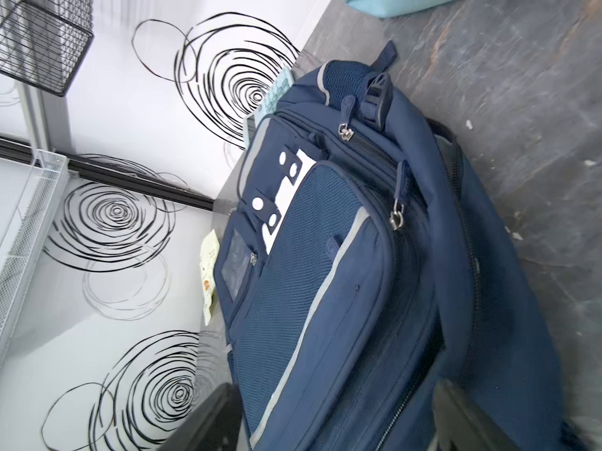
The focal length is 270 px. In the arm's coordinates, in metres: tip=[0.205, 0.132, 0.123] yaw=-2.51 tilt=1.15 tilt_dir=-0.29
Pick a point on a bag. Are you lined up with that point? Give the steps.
Bag: pixel (375, 295)
Where the gripper would land if lowered straight down: (491, 373)
Error right in the image ≈ -0.020 m
Error up in the image ≈ 0.040 m
Image right, in the arm's axes = (cos(yaw), sin(yaw)) = (cos(-2.51), sin(-2.51)) = (-0.807, -0.590)
Image up, in the arm's axes = (-sin(yaw), cos(yaw)) = (0.590, -0.807)
Move = error right × image right + error up × image up = -0.020 × (-0.807, -0.590) + 0.040 × (0.590, -0.807) = (0.040, -0.020) m
New position = tip + move = (0.205, 0.132) + (0.040, -0.020) = (0.245, 0.112) m
Length of the move = √(0.040² + (-0.020)²) = 0.045 m
Lined up (within 0.02 m)? 0.045 ≥ 0.02, so no
